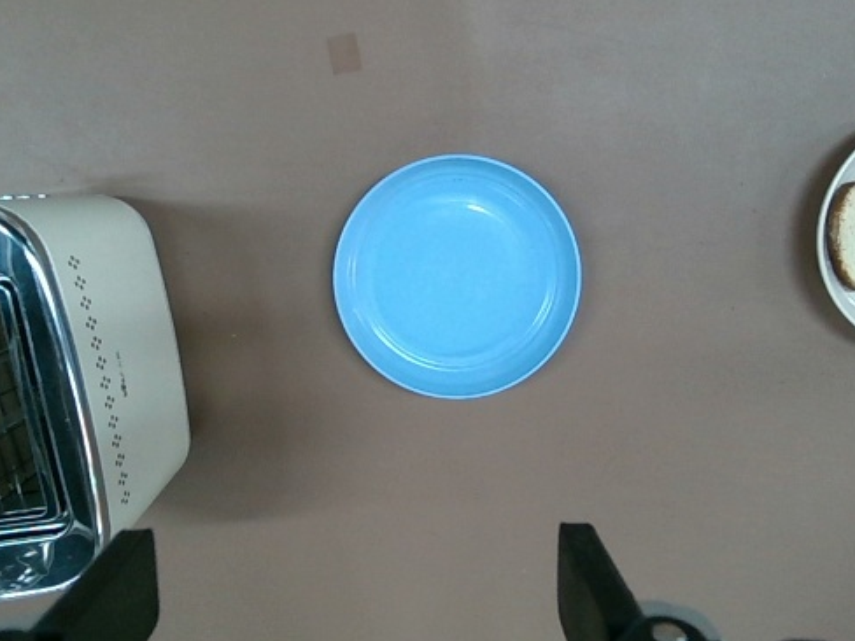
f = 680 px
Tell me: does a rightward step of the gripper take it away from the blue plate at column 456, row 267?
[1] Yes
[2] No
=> 2
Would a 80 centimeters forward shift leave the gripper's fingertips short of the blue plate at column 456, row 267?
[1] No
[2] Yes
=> 1
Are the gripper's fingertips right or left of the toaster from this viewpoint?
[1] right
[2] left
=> 1
